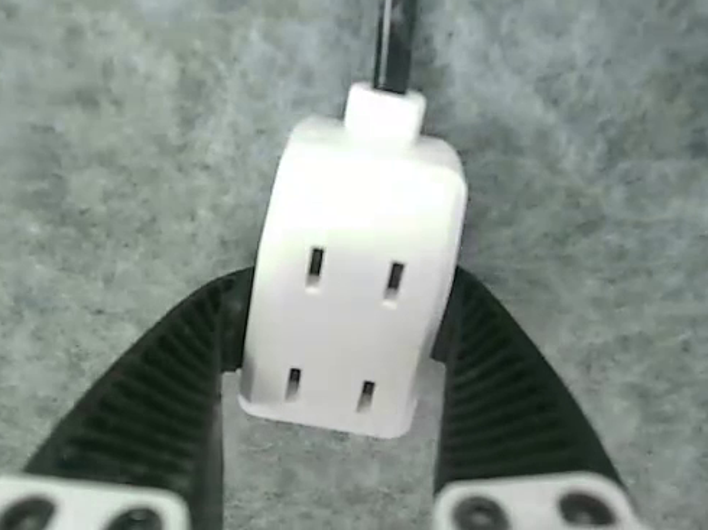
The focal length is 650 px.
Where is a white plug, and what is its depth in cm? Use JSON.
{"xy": [356, 263], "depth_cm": 9.9}
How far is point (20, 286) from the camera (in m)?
0.127
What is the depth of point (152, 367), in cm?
9.4
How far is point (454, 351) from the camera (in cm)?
10.0
